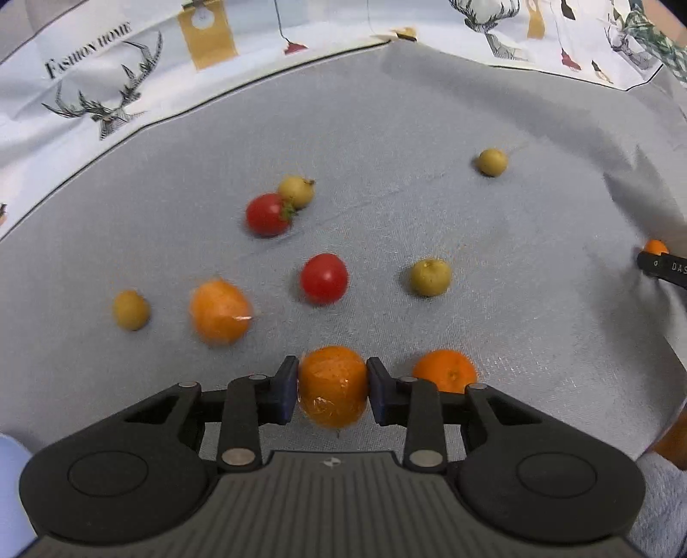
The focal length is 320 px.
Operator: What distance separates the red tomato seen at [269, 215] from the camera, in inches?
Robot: 8.2 inches
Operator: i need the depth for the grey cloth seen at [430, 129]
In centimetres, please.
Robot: 27.4 centimetres
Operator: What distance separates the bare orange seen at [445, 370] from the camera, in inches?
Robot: 6.3 inches
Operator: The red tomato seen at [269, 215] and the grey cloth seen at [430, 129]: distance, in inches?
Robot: 7.2 inches
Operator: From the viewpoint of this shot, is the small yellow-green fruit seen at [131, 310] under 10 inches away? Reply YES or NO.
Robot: YES
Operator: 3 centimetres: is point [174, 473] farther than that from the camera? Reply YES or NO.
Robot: YES
